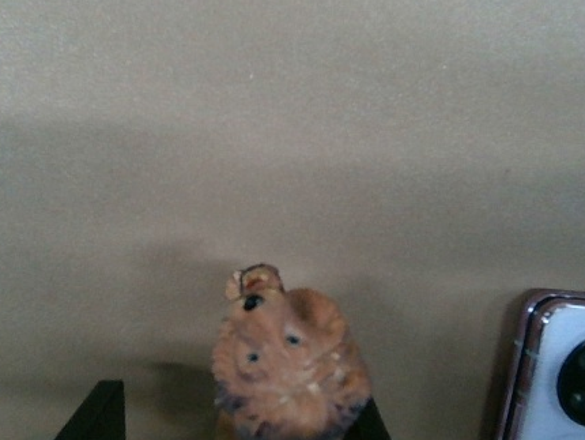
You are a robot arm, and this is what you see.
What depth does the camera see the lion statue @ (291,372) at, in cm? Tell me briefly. The lion statue @ (291,372) appears at a camera distance of 10.4 centimeters.
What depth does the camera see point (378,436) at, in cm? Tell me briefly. Point (378,436) appears at a camera distance of 12.8 centimeters.
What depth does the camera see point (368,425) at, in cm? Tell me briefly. Point (368,425) appears at a camera distance of 13.3 centimeters.
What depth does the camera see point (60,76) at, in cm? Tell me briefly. Point (60,76) appears at a camera distance of 14.6 centimeters.
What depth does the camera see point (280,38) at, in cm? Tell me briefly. Point (280,38) appears at a camera distance of 15.1 centimeters.
